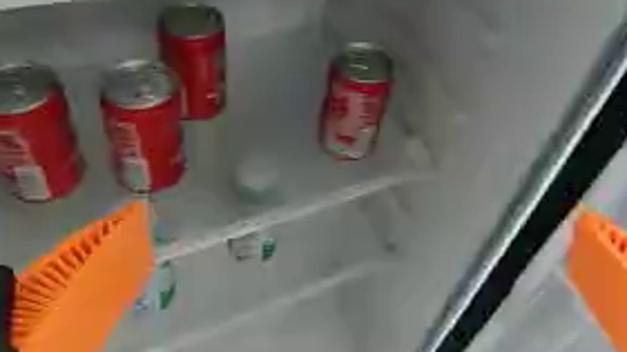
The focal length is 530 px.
So that the arms' paths don't cross, which object should the left-hand arm in the image handle, the red can at (18, 101) or the separate can at (360, 72)?

The red can.

If a vertical line is drawn on the image halfway between the red can at (18, 101) and the separate can at (360, 72), is the separate can at (360, 72) to its left or right?

Right.

